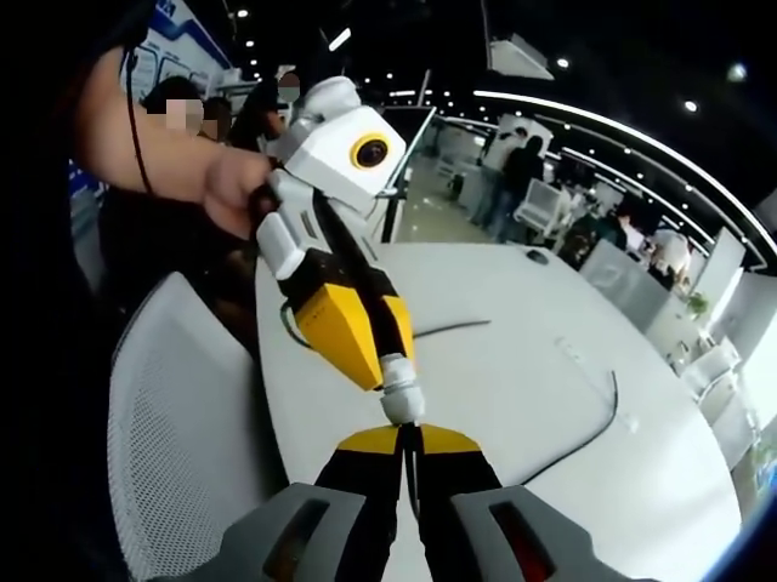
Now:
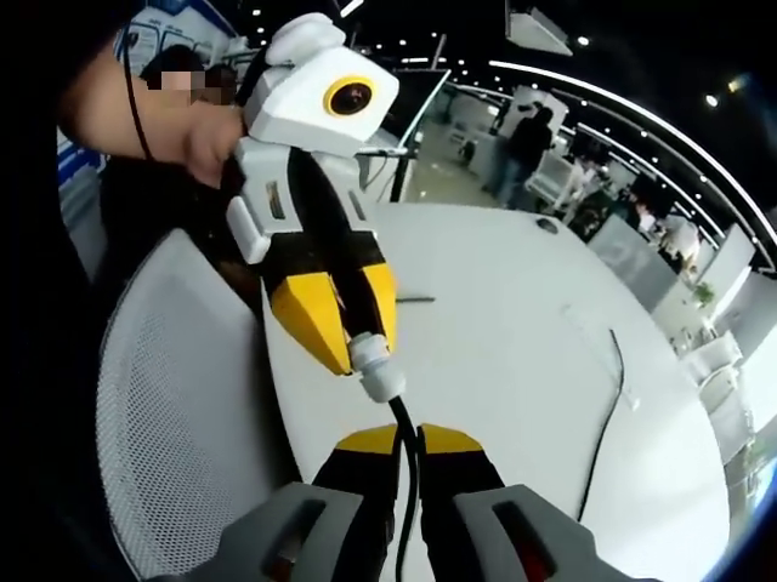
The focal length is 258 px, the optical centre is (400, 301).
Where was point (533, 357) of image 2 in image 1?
[528, 390]
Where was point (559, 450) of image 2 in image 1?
[558, 477]
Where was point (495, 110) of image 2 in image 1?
[482, 141]
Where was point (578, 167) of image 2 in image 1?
[565, 193]
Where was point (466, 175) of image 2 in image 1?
[456, 208]
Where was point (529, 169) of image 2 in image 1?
[518, 198]
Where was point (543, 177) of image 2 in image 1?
[531, 206]
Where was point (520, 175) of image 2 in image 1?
[510, 206]
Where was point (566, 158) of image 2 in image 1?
[553, 184]
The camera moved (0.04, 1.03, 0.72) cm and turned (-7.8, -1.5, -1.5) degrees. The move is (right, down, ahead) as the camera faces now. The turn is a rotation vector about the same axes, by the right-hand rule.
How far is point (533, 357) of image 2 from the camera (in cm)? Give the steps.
Same point in image 1: (528, 390)
Lens distortion: too large to triangulate
Depth ≈ 39.0 cm
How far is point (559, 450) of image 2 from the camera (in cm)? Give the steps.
Same point in image 1: (558, 477)
Lens distortion: too large to triangulate
Depth ≈ 27.4 cm
